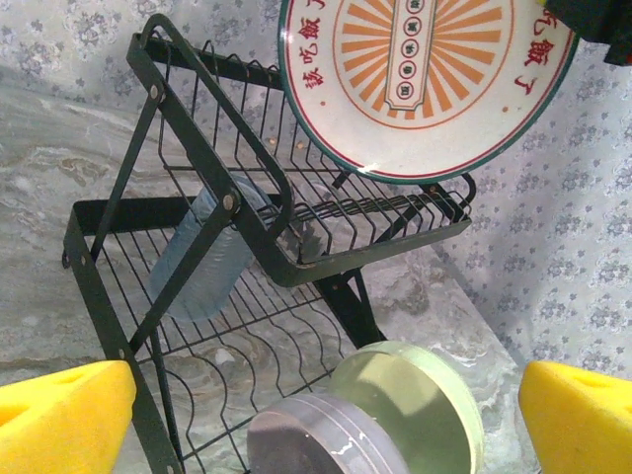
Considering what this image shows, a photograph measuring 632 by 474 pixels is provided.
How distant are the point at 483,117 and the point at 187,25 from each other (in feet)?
1.621

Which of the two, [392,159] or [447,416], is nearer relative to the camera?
[392,159]

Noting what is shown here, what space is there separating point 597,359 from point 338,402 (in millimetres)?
678

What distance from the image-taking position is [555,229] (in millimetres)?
773

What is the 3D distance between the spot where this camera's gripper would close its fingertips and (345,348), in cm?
43.3

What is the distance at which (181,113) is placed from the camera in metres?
0.230

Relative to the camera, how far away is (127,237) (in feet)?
1.477

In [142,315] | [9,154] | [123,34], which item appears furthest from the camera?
[123,34]

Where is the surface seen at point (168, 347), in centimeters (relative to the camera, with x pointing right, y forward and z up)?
(-15.4, 38.9, -11.1)

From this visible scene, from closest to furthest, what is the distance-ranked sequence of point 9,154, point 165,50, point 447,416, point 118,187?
point 165,50 < point 118,187 < point 447,416 < point 9,154

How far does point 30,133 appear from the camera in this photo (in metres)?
0.469

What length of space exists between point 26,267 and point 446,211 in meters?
0.414

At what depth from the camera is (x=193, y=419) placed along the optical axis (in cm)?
35.3

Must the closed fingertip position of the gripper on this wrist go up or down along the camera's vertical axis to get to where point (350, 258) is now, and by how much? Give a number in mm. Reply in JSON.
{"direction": "up", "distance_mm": 23}

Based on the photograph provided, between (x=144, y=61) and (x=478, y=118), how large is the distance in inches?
8.72

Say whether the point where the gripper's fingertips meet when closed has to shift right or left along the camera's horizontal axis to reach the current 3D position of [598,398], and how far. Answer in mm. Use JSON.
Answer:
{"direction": "right", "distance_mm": 50}

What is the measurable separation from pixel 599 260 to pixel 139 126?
0.802 m

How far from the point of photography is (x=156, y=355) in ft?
0.930

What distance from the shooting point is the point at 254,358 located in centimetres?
43.8

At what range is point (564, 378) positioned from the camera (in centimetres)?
7.8

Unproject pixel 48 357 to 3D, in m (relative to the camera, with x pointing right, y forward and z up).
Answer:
(-0.232, 0.327, -0.103)

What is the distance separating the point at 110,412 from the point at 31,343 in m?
0.317

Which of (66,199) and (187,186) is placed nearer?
(66,199)

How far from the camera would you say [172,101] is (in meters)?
0.233

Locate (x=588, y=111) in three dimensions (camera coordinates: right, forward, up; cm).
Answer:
(51.2, 73.4, 24.2)

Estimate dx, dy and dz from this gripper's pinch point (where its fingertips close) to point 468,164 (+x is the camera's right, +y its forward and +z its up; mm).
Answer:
(98, 168, 84)

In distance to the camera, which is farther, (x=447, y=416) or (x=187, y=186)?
(x=187, y=186)
